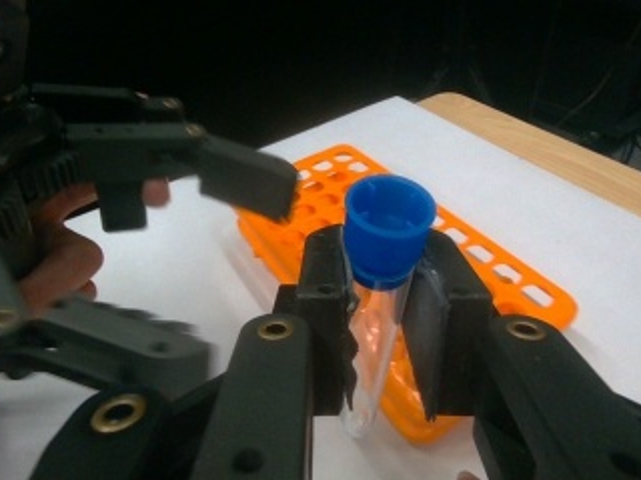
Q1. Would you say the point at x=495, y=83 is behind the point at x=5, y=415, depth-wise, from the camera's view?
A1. yes

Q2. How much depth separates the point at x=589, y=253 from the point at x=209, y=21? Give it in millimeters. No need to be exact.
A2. Just about 630 mm.

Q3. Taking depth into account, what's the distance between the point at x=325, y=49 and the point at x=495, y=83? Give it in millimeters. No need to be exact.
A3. I'd say 671 mm.

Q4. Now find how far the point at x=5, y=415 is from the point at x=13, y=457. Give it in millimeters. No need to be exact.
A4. About 34 mm apart.

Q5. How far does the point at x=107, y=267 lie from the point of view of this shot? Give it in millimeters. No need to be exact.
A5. 380 mm from the camera.

